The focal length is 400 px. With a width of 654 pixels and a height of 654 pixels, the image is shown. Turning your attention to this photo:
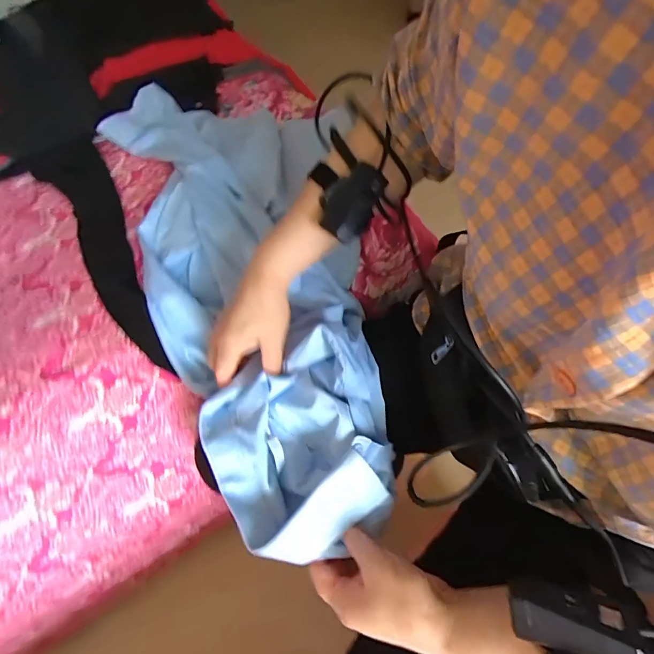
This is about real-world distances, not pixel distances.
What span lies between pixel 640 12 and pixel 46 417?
0.610m

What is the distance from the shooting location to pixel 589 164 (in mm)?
202

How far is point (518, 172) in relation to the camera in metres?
0.234

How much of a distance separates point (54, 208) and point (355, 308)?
0.476 metres

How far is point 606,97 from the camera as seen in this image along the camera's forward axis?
0.586ft

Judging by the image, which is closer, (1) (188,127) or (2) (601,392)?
(2) (601,392)

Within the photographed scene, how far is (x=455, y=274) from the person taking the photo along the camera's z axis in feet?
1.530

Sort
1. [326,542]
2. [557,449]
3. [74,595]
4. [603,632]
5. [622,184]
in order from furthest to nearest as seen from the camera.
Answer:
[74,595]
[326,542]
[557,449]
[603,632]
[622,184]

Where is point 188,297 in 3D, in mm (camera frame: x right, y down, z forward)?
(-171, -36, 496)

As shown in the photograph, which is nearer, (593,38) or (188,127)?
(593,38)

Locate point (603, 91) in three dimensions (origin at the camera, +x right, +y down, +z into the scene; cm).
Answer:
(12.3, -10.5, 17.8)

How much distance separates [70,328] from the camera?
0.522m

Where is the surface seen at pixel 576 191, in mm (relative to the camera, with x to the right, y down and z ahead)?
(134, -72, 214)

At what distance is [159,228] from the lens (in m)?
0.546

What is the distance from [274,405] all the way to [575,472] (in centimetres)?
27.2

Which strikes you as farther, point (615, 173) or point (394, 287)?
point (394, 287)

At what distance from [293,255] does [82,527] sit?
1.514 feet

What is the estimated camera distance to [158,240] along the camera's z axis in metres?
0.536

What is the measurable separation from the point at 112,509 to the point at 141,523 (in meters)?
0.045

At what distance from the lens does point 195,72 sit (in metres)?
0.716

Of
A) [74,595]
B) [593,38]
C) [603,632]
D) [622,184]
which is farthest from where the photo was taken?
[74,595]

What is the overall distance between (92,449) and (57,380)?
0.316 feet

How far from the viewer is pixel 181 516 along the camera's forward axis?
585 mm
